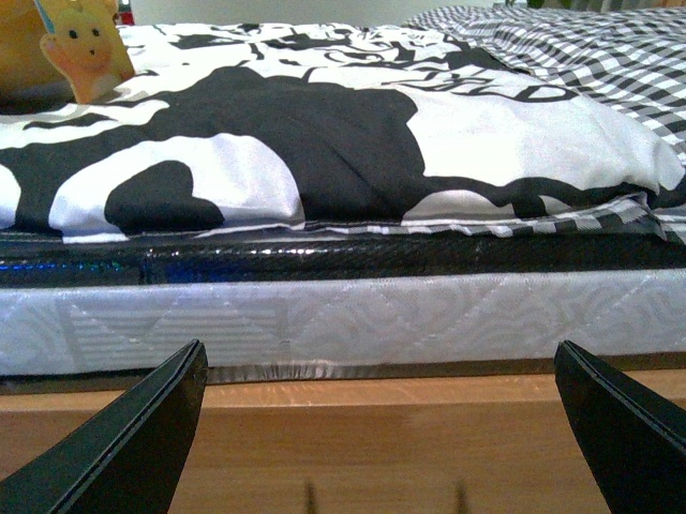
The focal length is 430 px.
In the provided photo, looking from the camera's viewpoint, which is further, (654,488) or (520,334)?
(520,334)

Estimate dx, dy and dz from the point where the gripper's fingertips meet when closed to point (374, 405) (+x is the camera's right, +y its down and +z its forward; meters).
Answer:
(0.009, 0.054, 0.124)

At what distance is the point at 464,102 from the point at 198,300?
18.4 cm

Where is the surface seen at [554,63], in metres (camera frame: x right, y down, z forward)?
(0.243, -0.227, 0.486)

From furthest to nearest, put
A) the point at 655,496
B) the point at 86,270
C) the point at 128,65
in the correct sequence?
1. the point at 128,65
2. the point at 86,270
3. the point at 655,496

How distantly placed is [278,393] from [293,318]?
4.5 centimetres

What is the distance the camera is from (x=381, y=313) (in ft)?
0.708

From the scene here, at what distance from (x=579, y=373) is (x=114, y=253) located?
0.189 m

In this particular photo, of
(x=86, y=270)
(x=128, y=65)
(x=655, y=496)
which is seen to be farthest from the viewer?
(x=128, y=65)

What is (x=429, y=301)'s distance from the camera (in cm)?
21.4

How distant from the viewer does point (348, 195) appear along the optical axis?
8.11 inches

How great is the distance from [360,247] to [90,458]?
0.500 ft

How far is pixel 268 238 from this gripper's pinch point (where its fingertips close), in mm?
118

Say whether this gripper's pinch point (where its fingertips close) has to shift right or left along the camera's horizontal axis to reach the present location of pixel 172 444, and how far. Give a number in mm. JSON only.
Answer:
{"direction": "left", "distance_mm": 42}

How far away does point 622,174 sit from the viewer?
0.706ft

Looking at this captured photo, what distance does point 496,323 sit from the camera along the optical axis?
0.222 metres

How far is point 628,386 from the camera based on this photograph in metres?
0.081

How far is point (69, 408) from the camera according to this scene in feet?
0.708

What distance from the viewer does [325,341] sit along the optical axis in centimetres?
22.3

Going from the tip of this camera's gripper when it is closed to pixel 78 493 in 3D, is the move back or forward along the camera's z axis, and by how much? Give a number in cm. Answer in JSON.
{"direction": "back", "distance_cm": 4.1}

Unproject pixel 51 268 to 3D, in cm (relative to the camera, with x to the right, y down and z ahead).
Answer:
(-13.4, 0.3, 19.5)

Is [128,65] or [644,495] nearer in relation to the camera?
[644,495]

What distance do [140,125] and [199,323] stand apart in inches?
4.85

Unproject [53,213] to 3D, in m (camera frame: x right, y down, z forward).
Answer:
(-0.133, -0.022, 0.194)

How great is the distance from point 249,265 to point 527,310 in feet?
0.467

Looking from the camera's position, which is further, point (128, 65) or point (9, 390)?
point (128, 65)

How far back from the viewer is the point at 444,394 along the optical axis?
0.750ft
